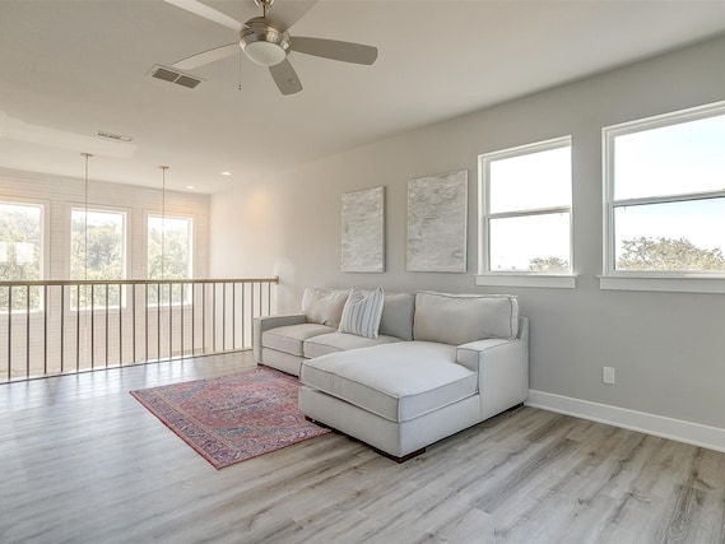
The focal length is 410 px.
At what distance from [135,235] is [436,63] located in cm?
659

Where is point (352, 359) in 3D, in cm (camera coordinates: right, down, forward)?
(-7, 64, 295)

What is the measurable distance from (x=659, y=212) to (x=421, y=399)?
7.15ft

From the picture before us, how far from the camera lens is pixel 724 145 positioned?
103 inches

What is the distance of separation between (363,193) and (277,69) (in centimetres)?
271

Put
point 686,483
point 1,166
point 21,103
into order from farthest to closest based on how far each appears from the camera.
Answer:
point 1,166
point 21,103
point 686,483

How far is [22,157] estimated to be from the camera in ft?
18.6

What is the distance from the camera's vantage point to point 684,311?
8.81 feet

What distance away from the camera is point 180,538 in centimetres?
175

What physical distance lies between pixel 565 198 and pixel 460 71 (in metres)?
1.34

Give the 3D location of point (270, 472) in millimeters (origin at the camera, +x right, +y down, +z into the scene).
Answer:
(-522, 1144, 2337)

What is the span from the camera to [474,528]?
1806mm

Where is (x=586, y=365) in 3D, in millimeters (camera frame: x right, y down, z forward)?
(1765, 731, 3129)

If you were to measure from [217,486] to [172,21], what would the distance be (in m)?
2.71

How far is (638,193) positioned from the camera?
9.62ft

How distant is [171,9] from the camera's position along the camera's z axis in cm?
240

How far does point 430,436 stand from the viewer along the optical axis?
254cm

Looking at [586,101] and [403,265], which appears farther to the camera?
[403,265]

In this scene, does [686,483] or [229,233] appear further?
[229,233]

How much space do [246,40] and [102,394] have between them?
11.0ft

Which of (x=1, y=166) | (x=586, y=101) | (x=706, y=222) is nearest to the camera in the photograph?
(x=706, y=222)

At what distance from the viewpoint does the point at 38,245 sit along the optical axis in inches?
259

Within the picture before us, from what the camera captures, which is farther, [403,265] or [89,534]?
[403,265]
